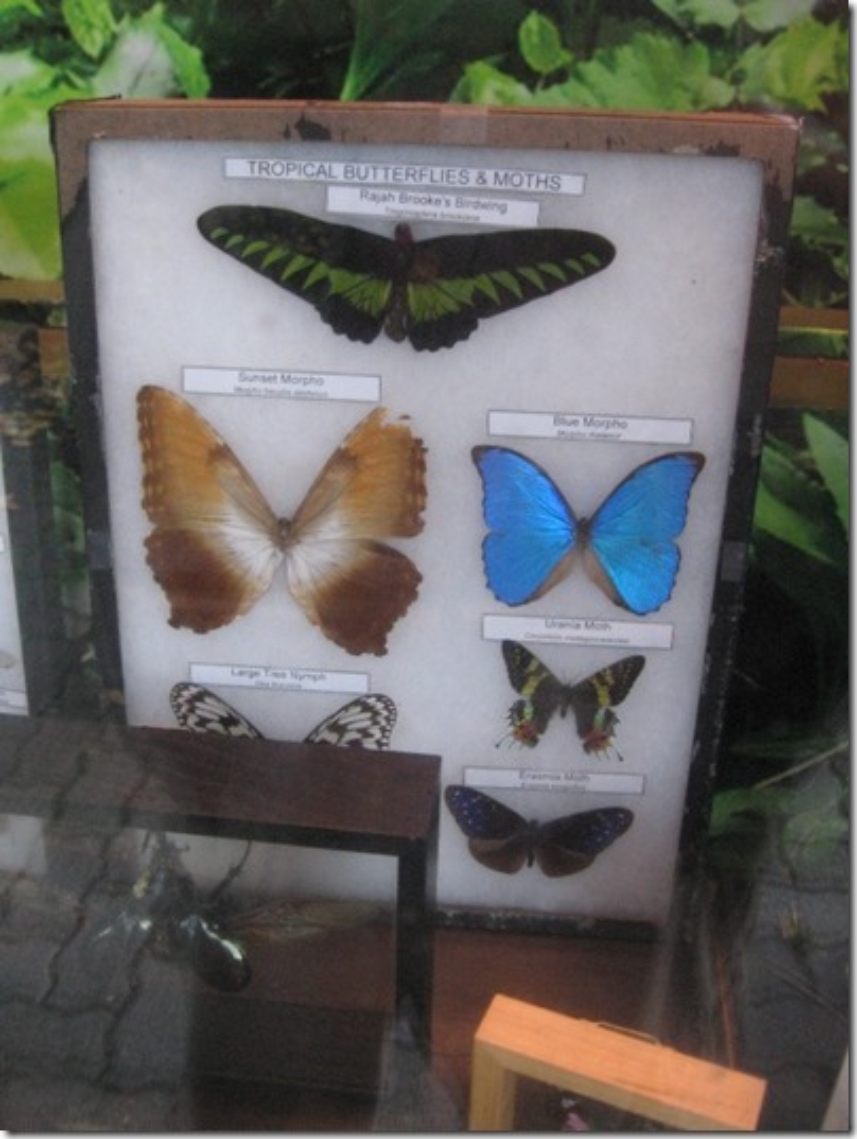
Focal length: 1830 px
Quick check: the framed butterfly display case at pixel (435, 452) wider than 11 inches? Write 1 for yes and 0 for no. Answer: 1
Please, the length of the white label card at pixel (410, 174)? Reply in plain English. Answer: close to 5.9 inches
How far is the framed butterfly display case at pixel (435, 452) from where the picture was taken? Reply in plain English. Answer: It's 32.0 inches away.
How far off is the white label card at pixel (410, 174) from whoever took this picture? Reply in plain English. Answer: That's 29.8 inches.
